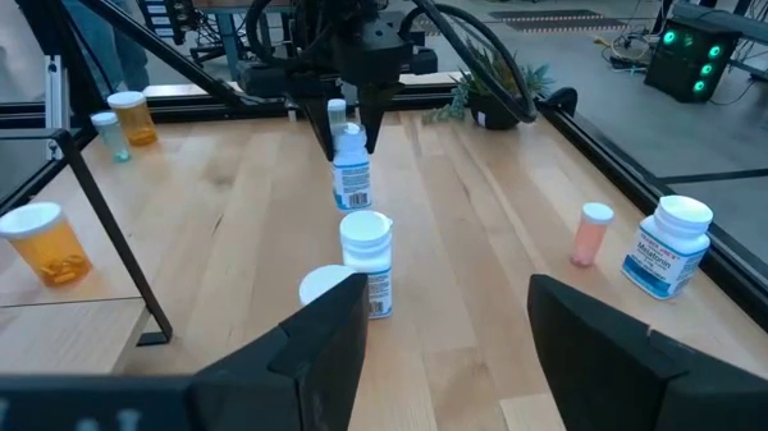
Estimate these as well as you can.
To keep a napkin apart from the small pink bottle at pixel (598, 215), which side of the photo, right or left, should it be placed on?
left
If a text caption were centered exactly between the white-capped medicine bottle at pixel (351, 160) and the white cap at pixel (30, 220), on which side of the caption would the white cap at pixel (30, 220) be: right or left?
left
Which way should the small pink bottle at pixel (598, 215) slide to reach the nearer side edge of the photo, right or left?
right
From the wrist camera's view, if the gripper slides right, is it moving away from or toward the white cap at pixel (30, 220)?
away from
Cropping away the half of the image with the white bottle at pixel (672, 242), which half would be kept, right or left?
left
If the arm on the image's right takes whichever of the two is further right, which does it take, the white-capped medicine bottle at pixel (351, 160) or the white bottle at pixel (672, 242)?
the white bottle
